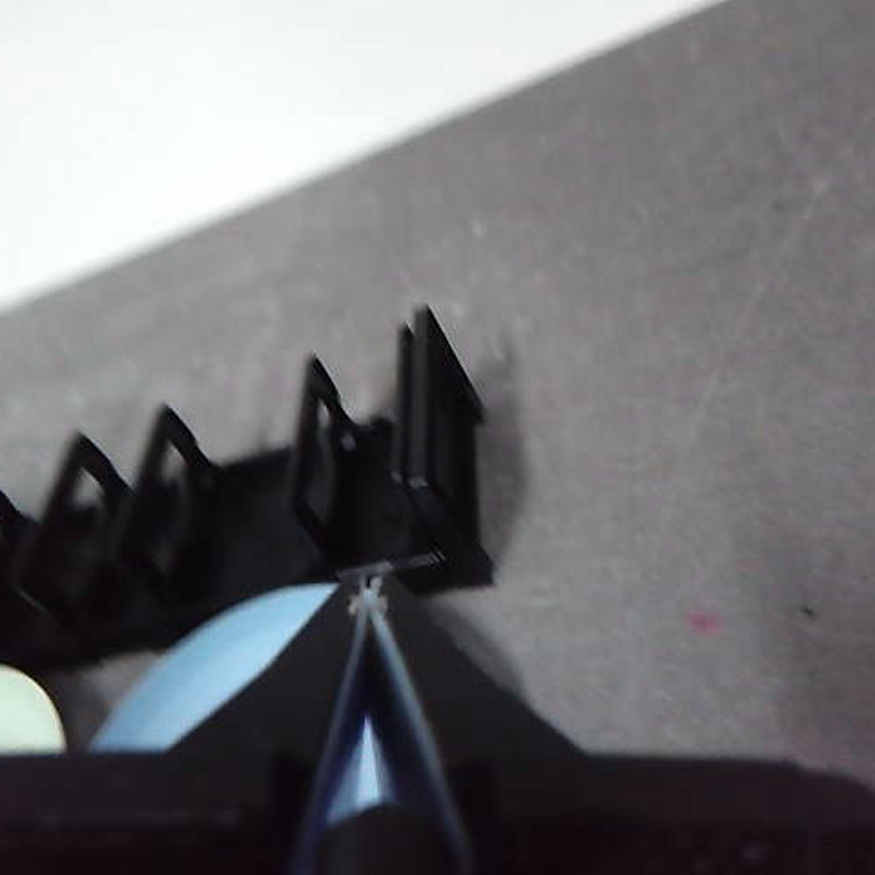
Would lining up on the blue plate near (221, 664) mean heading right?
nope
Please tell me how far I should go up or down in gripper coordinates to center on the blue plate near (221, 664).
17.7 centimeters down
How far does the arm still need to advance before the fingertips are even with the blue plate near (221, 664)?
21.8 centimeters
